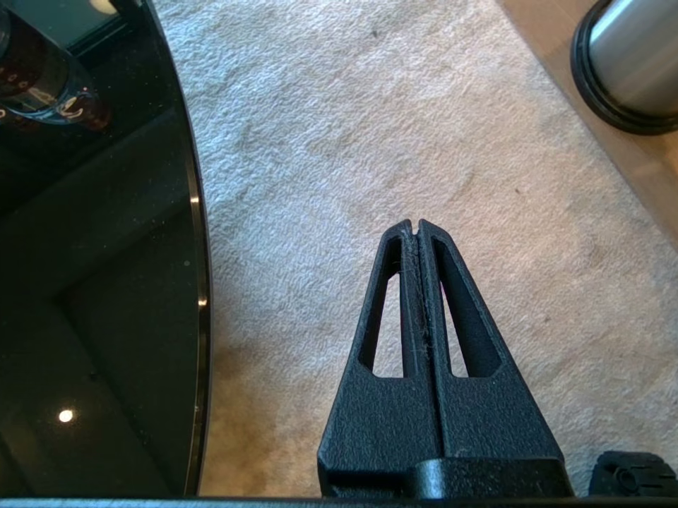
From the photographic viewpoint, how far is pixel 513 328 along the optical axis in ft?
2.079

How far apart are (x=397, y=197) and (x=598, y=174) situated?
0.980 feet

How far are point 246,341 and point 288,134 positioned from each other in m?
0.305

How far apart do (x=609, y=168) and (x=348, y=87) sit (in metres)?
0.405

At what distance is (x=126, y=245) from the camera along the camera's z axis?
0.230m

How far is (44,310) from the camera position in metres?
0.233

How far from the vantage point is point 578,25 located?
0.675 m

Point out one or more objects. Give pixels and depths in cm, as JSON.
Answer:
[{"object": "carpet", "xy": [418, 141], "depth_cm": 67.3}]

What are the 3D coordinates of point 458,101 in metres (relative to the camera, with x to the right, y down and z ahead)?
(0.177, -0.225, 0.676)

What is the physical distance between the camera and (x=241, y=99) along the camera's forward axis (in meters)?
0.696

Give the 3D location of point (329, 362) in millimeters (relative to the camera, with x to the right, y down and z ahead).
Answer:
(-12, 153, 647)

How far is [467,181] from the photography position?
0.662 m

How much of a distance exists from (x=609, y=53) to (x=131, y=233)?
66.1cm

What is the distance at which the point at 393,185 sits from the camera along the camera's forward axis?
0.668 metres

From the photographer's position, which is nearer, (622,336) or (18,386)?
(18,386)

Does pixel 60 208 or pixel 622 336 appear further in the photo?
pixel 622 336

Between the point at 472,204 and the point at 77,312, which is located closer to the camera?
the point at 77,312

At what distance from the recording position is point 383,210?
665mm
